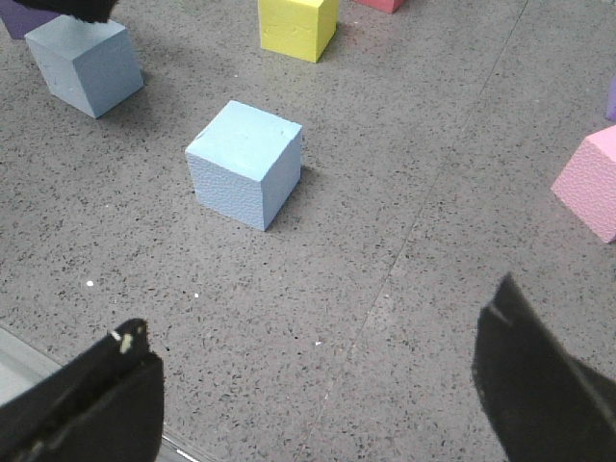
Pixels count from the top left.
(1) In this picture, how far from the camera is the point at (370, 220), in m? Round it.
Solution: 0.37 metres
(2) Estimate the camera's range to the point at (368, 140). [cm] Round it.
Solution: 42 centimetres
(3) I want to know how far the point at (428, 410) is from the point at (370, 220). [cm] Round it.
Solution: 14 centimetres
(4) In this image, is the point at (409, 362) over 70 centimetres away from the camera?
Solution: no
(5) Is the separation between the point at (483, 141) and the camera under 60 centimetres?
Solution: yes
